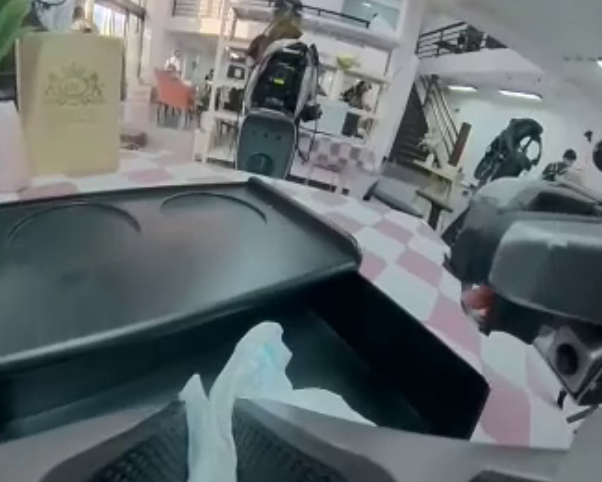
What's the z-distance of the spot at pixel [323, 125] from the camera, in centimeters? 201.4 cm from the camera.
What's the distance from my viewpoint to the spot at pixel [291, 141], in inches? Around 59.4 in.
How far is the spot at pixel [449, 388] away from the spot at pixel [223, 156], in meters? They're about 3.532 m apart.
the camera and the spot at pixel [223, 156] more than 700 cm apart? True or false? False.
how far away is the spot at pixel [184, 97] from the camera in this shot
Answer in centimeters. That's 350.0 cm.
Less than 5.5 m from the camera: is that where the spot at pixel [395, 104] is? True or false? True.
